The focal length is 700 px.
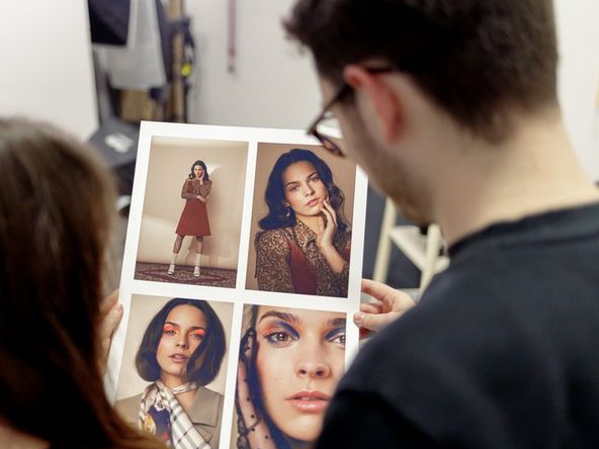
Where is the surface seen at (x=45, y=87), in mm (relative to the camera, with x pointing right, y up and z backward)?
(-916, 494, -2484)

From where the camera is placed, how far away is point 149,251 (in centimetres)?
105

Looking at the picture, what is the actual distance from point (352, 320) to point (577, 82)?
208cm

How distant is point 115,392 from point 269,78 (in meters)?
2.94

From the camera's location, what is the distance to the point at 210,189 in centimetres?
108

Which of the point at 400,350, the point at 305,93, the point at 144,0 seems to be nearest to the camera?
the point at 400,350

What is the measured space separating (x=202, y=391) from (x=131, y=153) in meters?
1.61

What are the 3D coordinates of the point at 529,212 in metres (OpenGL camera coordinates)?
(0.19, 0.01, -0.59)

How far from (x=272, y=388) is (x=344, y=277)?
0.20 m

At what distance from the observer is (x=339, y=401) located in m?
0.56

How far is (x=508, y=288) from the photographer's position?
56 cm

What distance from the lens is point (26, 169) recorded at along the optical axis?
586mm

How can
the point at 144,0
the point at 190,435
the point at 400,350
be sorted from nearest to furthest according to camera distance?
the point at 400,350
the point at 190,435
the point at 144,0

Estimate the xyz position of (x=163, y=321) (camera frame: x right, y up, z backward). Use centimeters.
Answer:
(-21, -15, -104)

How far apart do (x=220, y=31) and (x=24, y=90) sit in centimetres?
158

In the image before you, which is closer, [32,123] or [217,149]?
[32,123]

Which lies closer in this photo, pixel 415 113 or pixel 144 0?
pixel 415 113

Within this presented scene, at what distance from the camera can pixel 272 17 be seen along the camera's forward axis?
3.62m

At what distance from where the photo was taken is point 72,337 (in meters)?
0.65

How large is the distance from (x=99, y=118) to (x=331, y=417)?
9.16 ft

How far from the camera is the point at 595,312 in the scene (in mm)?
562

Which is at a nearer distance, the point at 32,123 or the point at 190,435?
the point at 32,123

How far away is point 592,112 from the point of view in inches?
109
